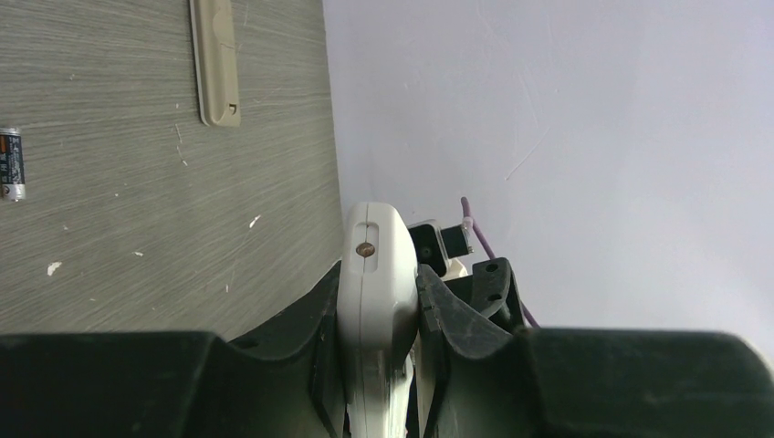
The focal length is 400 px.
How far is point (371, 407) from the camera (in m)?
0.107
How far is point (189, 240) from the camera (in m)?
0.376
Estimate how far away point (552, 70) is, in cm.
62.7
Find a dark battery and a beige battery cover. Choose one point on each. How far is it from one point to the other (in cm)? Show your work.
Dark battery: pixel (12, 160), depth ~ 22.8 cm
Beige battery cover: pixel (229, 116), depth ~ 39.9 cm
Offset across the image ~ 9.2 cm
Depth offset = 39.9 - 22.8 = 17.1 cm
Total distance = sqrt(offset across the image**2 + depth offset**2) = sqrt(9.2**2 + 17.1**2) = 19.4 cm
